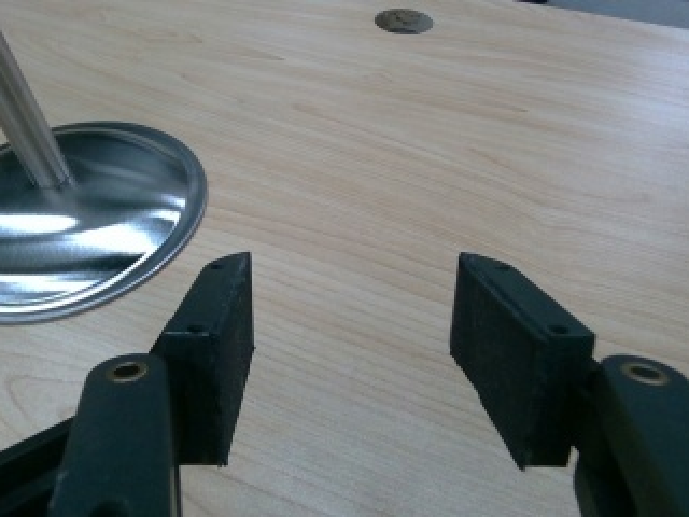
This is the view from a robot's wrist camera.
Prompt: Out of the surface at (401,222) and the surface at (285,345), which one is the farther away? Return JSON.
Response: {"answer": "surface at (401,222)"}

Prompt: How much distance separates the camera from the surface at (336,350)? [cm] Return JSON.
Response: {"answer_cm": 19.3}

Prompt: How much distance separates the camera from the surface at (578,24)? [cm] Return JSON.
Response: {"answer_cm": 40.5}

